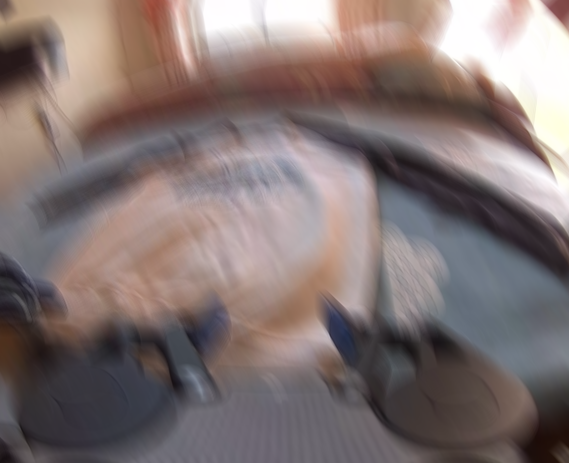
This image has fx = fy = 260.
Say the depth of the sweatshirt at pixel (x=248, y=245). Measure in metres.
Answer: 0.28 m.
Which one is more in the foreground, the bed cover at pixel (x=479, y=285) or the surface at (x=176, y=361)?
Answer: The surface at (x=176, y=361).
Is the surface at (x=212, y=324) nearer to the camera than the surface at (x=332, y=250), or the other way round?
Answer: The surface at (x=212, y=324).
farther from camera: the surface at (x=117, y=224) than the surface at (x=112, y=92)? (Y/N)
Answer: N.
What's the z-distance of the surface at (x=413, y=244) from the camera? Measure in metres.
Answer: 0.26 m.
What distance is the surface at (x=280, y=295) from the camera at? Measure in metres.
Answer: 0.22 m.
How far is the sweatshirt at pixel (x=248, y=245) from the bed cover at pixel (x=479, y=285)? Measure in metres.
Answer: 0.25 m.
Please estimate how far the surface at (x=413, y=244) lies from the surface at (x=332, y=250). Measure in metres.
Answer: 0.09 m.
